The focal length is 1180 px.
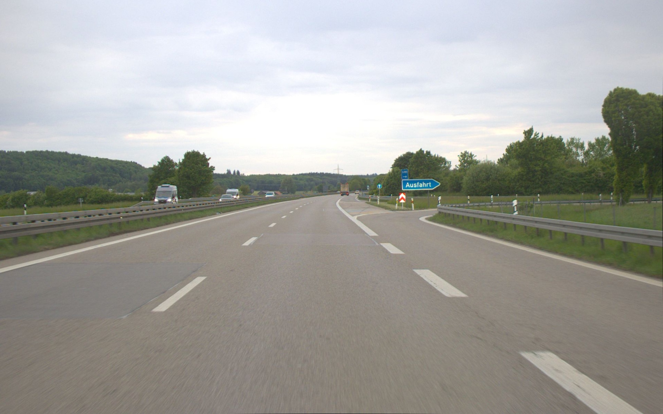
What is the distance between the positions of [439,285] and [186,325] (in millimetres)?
6819

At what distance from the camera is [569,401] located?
8.67 metres

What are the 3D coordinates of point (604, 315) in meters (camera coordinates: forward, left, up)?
(14.69, -3.42, -1.39)

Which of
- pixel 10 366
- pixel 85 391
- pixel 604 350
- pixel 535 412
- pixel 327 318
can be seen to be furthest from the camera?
pixel 327 318

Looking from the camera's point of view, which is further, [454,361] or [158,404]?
[454,361]

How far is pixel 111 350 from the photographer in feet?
37.1

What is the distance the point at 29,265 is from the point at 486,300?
441 inches

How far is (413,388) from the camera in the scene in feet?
29.8

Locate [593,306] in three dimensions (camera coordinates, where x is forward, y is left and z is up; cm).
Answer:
(1586, -354, -138)

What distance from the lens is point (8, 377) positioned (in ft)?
31.5

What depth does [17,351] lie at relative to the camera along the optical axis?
1121cm

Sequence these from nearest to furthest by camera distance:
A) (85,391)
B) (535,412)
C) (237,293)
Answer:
(535,412), (85,391), (237,293)

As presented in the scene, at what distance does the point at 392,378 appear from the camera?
9.64 metres

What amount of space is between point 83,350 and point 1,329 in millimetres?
2049

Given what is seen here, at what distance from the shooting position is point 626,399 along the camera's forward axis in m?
8.81

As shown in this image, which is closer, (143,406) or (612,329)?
(143,406)

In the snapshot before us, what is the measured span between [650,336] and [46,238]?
21826 mm

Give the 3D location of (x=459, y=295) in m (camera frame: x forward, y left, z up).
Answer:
(17.35, -1.90, -1.36)

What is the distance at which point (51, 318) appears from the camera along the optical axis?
14099 mm

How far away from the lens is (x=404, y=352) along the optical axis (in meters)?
11.3

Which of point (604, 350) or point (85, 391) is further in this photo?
point (604, 350)

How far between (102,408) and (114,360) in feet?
7.82

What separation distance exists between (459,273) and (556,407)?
13629 mm
